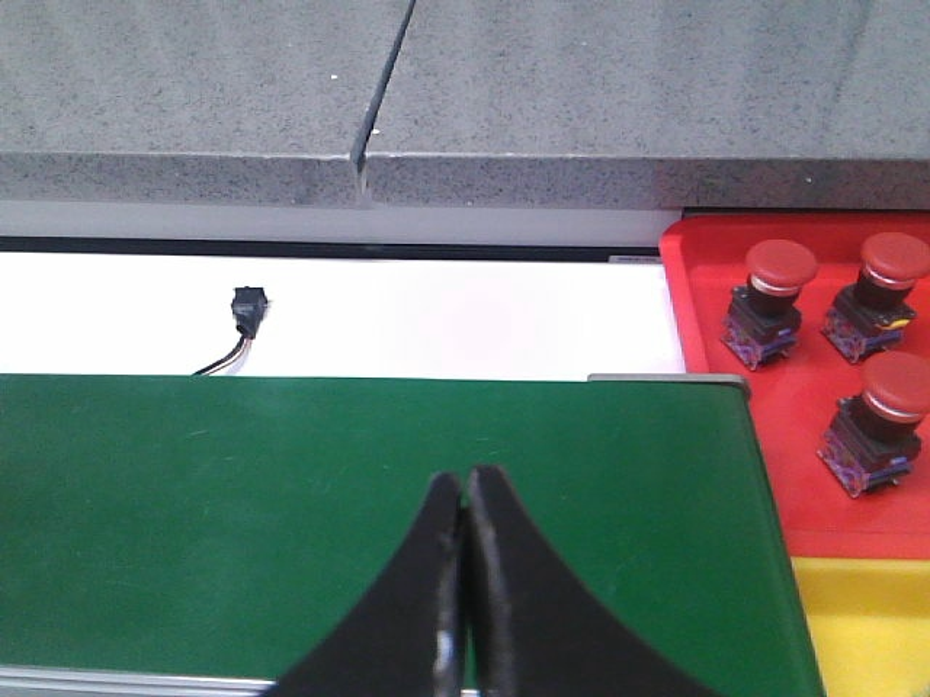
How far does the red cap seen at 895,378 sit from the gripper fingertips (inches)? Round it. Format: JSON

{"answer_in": 12}

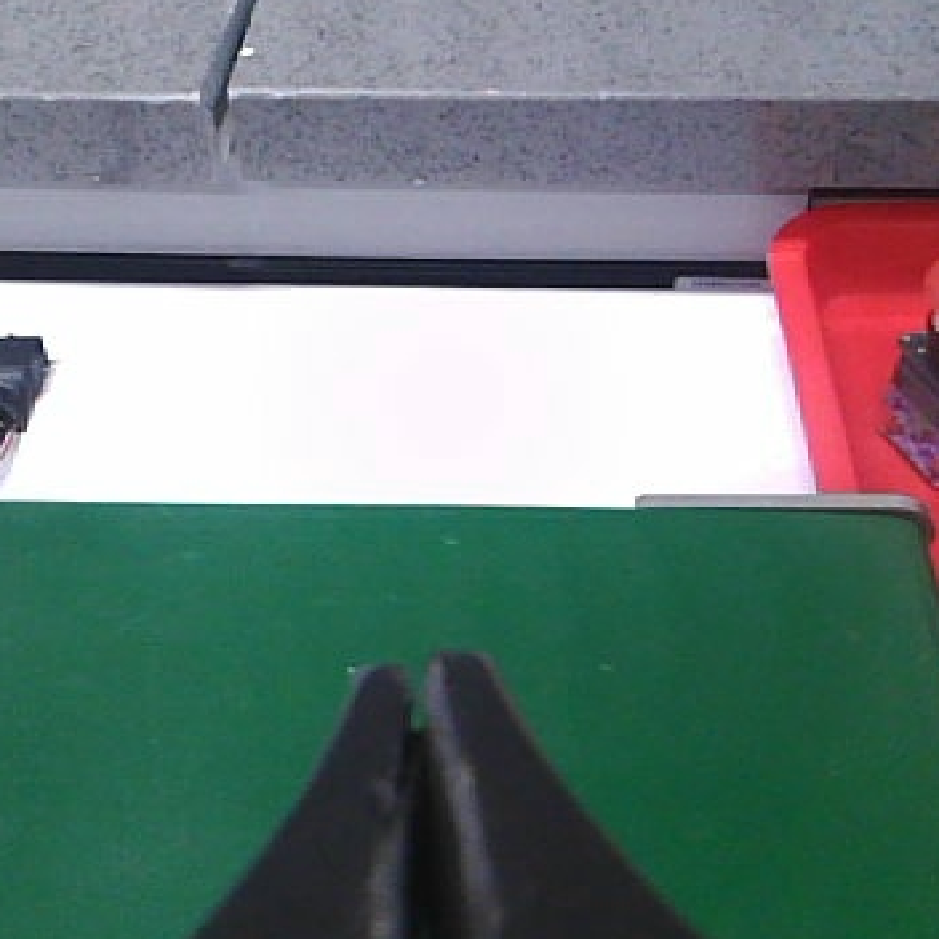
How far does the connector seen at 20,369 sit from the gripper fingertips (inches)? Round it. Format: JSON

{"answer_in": 16}

